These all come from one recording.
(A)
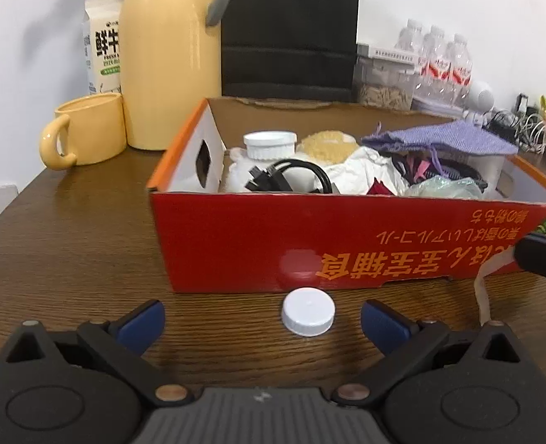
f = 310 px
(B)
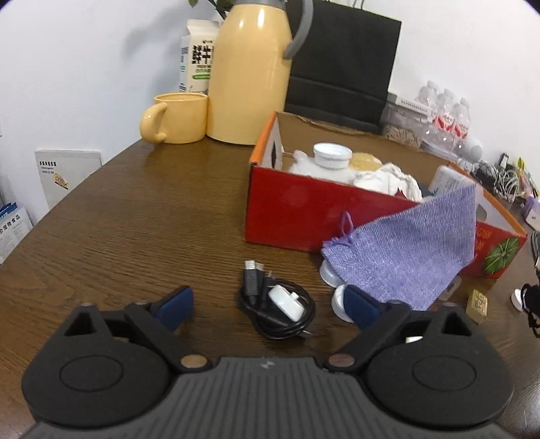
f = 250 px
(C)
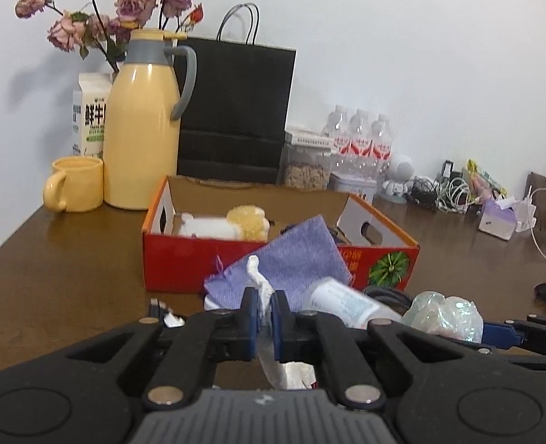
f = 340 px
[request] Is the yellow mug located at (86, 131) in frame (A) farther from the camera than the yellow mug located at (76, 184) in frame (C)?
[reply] no
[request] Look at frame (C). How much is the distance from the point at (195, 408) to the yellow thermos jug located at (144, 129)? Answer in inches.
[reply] 20.8
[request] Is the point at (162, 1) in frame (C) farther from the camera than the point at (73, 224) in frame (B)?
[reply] yes
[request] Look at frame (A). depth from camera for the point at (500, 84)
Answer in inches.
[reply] 23.5
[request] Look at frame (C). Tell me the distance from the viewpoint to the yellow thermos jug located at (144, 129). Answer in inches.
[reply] 20.0
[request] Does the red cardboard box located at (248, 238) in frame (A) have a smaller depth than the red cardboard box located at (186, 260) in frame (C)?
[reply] yes
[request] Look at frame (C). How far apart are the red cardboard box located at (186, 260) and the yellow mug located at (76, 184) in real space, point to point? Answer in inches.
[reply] 11.7
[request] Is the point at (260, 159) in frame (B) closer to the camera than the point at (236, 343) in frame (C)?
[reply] no
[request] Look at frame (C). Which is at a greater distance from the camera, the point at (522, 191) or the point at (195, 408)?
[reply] point at (522, 191)
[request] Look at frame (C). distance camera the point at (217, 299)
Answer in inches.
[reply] 12.9
